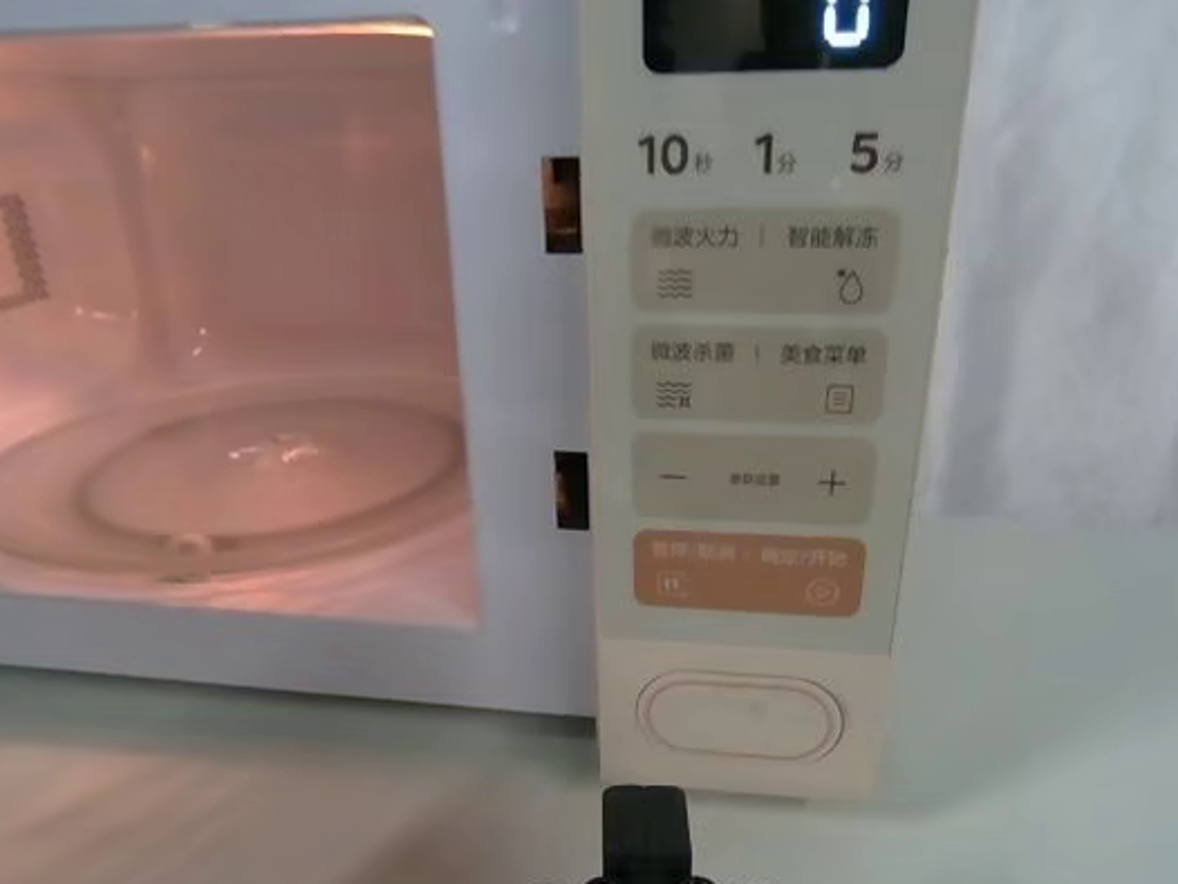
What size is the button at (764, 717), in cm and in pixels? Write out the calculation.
Real size ~ 5.6 cm
Endpoints: (638, 709), (842, 722)
Size in pixels = sqrt((842 - 638)**2 + (722 - 709)**2) = 204 px
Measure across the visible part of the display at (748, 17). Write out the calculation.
Real size ~ 5.1 cm
Endpoints: (646, 17), (905, 17)
Size in pixels = 905 - 646 = 259 px
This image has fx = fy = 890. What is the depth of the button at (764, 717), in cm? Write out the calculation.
Distance from the camera = focal length * real size / size in pixels = 890 * 5.6 / 204 = 24.4 cm
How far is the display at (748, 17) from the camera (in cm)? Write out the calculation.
Distance from the camera = focal length * real size / size in pixels = 890 * 5.1 / 259 = 17.5 cm
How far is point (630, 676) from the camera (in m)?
0.247
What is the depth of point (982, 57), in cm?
44.3
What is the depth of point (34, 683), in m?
0.332
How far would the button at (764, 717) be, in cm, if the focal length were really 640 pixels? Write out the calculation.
Distance from the camera = focal length * real size / size in pixels = 640 * 5.6 / 204 = 17.6 cm
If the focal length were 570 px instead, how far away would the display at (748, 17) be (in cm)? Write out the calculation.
Distance from the camera = focal length * real size / size in pixels = 570 * 5.1 / 259 = 11.2 cm
